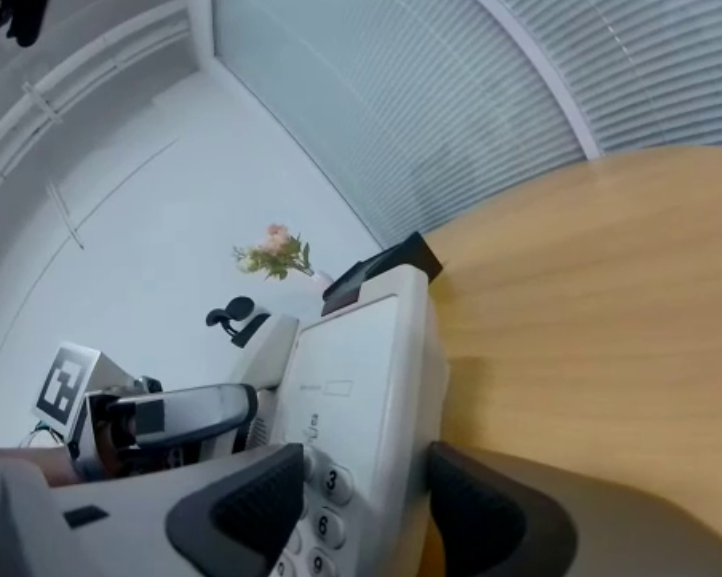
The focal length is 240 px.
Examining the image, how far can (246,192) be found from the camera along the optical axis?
1401 millimetres

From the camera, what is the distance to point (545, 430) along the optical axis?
3.86 inches

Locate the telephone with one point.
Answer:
[364,387]

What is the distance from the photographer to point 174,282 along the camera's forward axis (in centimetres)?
124.4

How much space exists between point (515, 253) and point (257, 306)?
1377 millimetres

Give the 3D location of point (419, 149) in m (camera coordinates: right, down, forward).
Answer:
(0.201, -0.494, 0.802)

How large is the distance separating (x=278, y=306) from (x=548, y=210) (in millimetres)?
1372

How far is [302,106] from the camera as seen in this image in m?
1.050

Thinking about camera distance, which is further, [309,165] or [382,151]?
[309,165]

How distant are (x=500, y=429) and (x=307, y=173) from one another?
157.9 cm

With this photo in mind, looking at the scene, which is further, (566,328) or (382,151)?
(382,151)

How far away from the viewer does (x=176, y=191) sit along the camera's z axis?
1.273m

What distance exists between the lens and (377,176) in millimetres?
1061

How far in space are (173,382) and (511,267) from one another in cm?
173.3

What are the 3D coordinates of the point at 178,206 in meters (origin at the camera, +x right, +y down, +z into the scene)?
(-1.106, -0.532, 1.272)

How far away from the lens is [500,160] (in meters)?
0.613

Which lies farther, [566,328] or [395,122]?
[395,122]

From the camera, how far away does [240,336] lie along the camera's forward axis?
3.507 ft
